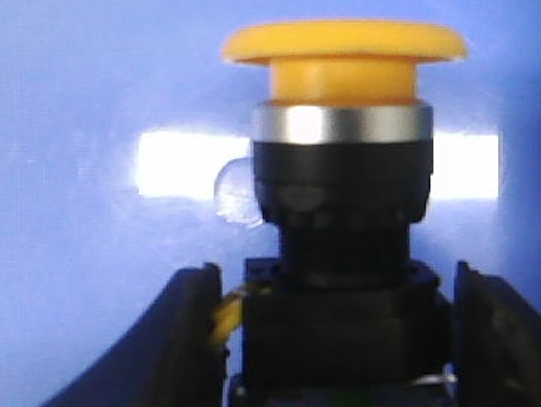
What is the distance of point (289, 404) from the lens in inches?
4.40

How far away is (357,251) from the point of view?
111 mm

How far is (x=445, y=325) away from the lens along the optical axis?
11.6cm

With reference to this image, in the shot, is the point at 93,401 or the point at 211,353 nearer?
the point at 93,401

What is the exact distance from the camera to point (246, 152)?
180 mm

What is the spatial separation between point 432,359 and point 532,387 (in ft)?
0.09

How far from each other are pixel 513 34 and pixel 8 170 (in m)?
0.13

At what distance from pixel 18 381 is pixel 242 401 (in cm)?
9.3

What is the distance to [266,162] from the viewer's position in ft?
0.37

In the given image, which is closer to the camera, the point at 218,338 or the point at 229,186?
the point at 218,338

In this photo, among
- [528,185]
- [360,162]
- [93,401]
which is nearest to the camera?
[93,401]

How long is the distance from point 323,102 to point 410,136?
0.047ft

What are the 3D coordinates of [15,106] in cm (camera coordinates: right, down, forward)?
(-6.3, -2.4, 18.5)

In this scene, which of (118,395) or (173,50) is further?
(173,50)

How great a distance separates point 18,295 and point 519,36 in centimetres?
13.8

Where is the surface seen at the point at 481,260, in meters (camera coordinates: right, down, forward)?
(0.051, 0.014, 0.173)

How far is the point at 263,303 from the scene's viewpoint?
0.367 feet

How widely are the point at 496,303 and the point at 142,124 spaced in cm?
10.5

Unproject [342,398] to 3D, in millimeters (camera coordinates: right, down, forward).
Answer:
(11, 29, 111)

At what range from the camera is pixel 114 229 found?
185 millimetres

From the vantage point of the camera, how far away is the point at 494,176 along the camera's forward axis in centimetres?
17.1

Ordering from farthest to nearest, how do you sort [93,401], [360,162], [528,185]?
[528,185] > [360,162] > [93,401]

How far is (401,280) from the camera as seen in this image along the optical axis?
0.379 ft
